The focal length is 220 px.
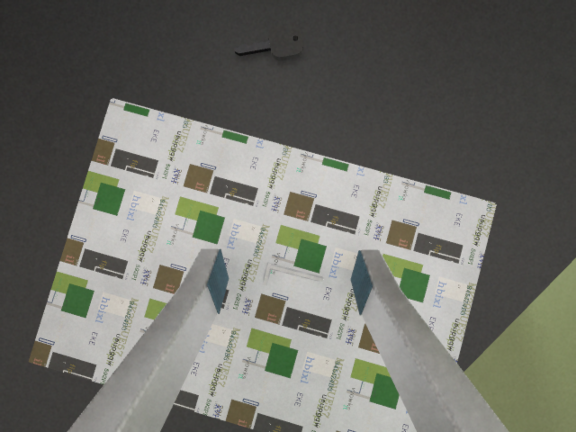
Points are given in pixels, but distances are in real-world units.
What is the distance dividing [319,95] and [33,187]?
21.4 cm

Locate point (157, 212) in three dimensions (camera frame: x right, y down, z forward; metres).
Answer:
(-0.075, -0.002, 0.126)

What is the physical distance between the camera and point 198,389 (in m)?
0.122

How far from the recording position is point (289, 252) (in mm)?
125

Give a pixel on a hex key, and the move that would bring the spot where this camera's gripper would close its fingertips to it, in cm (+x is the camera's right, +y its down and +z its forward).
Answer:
[289, 272], offset (0.0, 0.5, 0.6)

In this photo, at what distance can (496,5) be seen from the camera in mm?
158

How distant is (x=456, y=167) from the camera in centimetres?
15.4

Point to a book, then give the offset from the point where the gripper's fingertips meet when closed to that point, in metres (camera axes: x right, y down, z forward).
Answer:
(256, 220), offset (-0.019, -0.024, 0.010)

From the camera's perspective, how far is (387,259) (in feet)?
0.407

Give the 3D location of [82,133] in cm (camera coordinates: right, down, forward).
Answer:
(-14.8, -5.9, 15.7)

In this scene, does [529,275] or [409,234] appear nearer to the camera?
[409,234]

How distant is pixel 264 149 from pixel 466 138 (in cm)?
14.3

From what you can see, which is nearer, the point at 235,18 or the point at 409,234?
the point at 409,234

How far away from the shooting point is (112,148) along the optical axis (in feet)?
0.419

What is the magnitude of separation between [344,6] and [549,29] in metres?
0.147

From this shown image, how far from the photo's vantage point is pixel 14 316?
0.153 meters

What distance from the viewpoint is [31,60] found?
0.160 metres

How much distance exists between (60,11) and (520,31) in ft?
1.095
